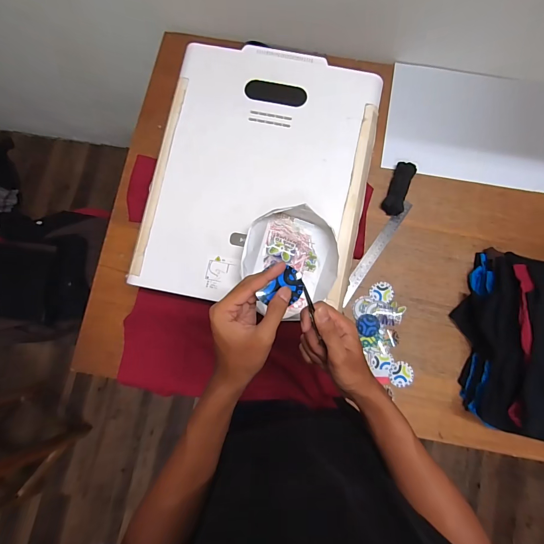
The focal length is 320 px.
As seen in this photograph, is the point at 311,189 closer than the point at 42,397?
Yes

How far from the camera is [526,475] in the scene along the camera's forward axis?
1.36 m

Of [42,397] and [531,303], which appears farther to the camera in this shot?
[42,397]

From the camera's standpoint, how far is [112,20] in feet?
4.69

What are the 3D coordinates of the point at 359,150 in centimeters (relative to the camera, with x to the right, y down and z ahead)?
(17.0, -23.2, 61.0)

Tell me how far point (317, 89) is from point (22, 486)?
1774mm

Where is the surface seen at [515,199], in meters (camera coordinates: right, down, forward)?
(0.590, -0.175, 0.745)

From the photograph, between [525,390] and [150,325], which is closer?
[525,390]

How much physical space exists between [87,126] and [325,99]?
1551 mm

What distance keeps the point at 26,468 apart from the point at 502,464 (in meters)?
2.07

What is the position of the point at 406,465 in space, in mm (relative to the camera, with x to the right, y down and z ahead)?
(164, 235, 371)

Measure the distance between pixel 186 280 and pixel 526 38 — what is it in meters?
0.96

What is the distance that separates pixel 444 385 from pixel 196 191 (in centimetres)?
67.7

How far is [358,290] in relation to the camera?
73.8 cm

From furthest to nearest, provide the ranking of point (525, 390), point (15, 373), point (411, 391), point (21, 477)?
point (15, 373)
point (21, 477)
point (411, 391)
point (525, 390)

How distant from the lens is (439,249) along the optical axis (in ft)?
2.42

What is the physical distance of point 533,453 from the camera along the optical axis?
64.4cm

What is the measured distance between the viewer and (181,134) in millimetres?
642

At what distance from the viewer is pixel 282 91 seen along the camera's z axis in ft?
2.09

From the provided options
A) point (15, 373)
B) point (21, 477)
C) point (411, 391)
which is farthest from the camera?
point (15, 373)

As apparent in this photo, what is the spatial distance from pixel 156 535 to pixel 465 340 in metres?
0.68

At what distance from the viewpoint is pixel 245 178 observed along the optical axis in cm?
62.8

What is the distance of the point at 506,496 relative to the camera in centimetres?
135.3
